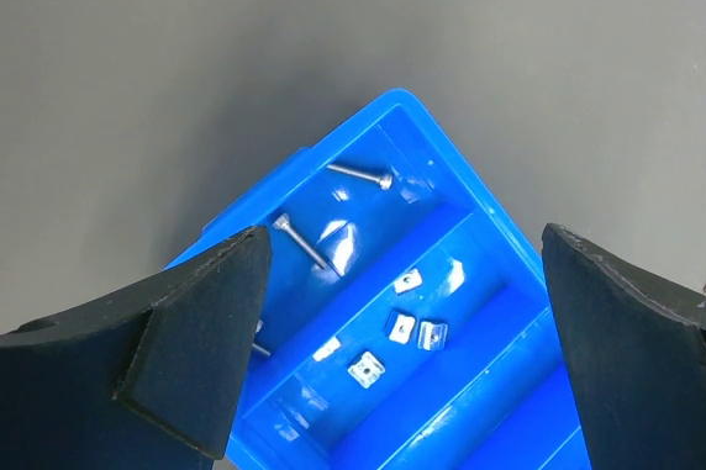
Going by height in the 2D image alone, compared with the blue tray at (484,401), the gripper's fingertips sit higher.
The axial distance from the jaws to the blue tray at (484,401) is 2.3cm.
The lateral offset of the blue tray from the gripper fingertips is 6.2cm to the right.
